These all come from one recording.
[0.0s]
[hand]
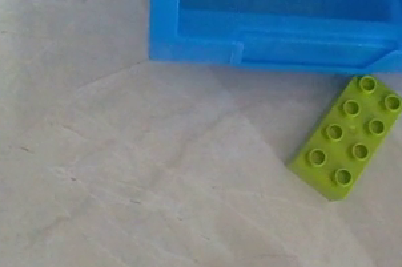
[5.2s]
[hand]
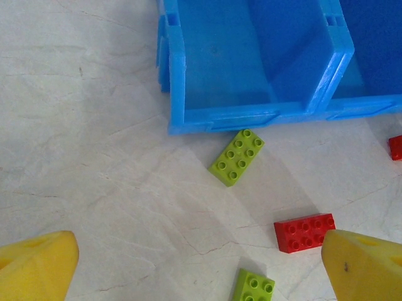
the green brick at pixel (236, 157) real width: 0.031 meters
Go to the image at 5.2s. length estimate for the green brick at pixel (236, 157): 0.066 meters
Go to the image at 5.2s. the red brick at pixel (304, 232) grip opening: 0.032 meters
